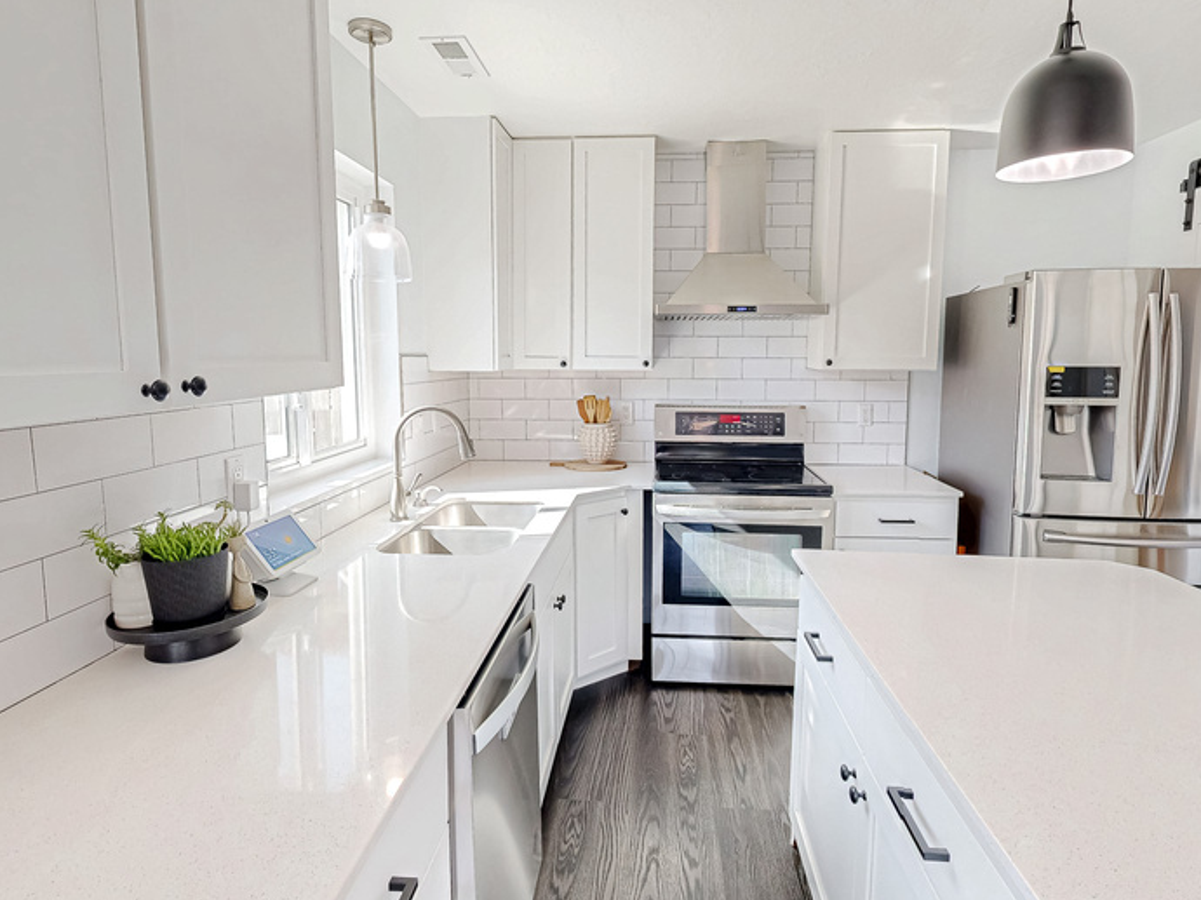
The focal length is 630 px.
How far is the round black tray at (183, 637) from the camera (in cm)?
106.9
